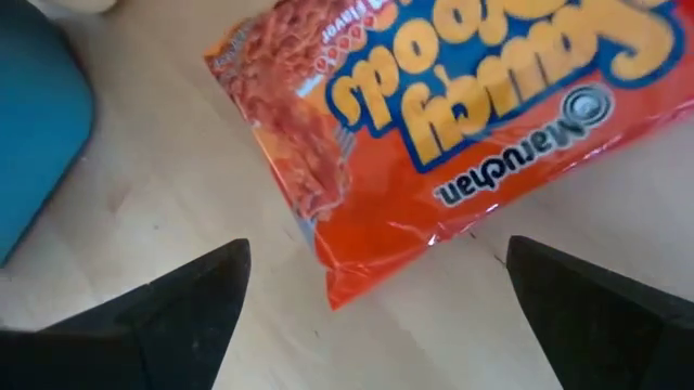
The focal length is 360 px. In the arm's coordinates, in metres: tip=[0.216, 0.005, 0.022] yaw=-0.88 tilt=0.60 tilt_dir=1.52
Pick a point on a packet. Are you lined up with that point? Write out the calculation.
Packet: pixel (434, 119)
Spot straight below the gripper: (391, 251)
Gap right in the image ≈ 0.016 m
Gap up in the image ≈ 0.041 m
Image right, in the arm's axes = (cos(yaw), sin(yaw)) = (cos(-0.88), sin(-0.88)) = (0.637, -0.771)
Image up, in the arm's axes = (-sin(yaw), cos(yaw)) = (0.771, 0.637)
Move = gap right * image right + gap up * image up = 0.016 * (0.637, -0.771) + 0.041 * (0.771, 0.637) = (0.042, 0.014) m
New position = tip + move = (0.216, 0.005) + (0.042, 0.014) = (0.258, 0.019) m
Length of the move = sqrt(0.042^2 + 0.014^2) = 0.044 m
Lined up (within 0.02 m)? 0.044 >= 0.02, so no
